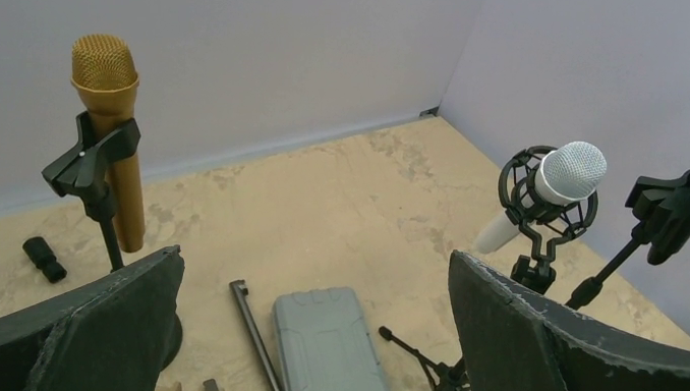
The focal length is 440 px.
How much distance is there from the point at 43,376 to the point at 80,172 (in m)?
0.304

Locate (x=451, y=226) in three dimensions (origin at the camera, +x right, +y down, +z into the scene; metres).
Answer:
(0.200, 0.058, 0.826)

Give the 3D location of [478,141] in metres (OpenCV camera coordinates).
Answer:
(0.321, -0.131, 1.051)

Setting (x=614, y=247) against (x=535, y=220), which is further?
(x=614, y=247)

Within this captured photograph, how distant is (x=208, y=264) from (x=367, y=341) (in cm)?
26.8

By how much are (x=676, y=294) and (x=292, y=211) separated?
69.6 centimetres

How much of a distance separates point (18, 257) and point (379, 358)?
526 millimetres

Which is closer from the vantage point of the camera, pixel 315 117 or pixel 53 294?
pixel 53 294

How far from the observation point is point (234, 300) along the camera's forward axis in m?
0.627

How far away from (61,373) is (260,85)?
0.744 m

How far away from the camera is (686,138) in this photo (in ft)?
2.309

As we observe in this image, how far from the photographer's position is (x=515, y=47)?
91.6 cm

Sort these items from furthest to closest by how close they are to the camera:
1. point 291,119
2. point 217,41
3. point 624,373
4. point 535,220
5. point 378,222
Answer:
point 291,119, point 378,222, point 217,41, point 535,220, point 624,373

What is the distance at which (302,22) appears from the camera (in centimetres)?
74.1

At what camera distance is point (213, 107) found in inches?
29.83

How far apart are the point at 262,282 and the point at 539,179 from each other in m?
0.429

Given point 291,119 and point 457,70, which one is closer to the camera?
point 291,119

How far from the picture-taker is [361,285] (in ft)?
2.269

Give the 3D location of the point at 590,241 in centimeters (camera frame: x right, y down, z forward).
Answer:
(49.4, 9.3, 88.0)

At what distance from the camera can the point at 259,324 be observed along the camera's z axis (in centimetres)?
60.8

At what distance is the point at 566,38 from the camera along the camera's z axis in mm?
823

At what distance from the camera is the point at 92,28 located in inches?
22.44

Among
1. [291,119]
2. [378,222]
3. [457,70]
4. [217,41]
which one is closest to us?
[217,41]
